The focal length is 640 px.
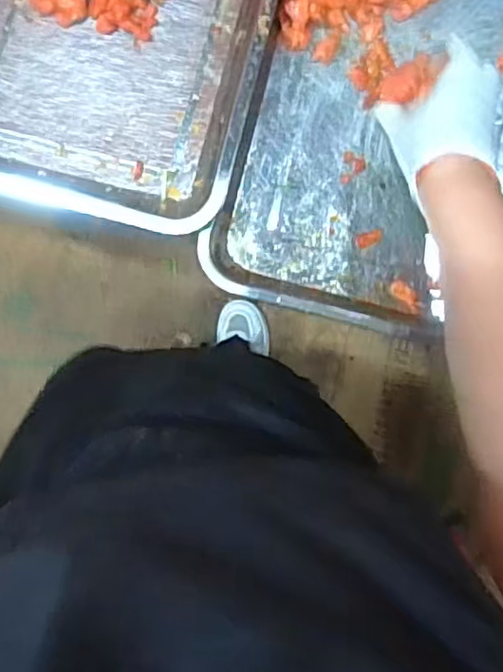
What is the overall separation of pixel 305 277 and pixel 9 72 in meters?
0.33

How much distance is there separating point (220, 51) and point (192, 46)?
0.03m

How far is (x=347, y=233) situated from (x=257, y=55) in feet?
0.57

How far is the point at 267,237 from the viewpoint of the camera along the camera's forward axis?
56.2 centimetres

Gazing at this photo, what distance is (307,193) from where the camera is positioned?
56.5 centimetres

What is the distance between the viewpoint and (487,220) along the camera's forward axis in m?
0.44

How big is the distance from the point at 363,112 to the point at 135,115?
8.17 inches

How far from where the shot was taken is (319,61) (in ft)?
1.80

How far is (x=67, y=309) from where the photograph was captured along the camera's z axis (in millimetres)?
1378

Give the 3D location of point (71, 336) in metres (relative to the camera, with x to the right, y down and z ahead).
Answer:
(-0.393, -0.006, 1.370)

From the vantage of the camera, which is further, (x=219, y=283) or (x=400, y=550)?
(x=219, y=283)

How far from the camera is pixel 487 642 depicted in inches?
8.33

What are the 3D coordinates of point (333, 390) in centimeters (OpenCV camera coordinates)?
(16.9, 10.3, 140.0)

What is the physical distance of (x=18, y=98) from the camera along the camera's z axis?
55.0 cm

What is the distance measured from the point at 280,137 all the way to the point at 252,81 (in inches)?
2.58

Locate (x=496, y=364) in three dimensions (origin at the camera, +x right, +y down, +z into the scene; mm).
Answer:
(146, 13, 405)

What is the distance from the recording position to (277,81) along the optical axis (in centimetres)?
55.5

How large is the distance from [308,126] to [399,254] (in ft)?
0.46

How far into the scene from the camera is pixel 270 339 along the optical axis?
1.37 meters
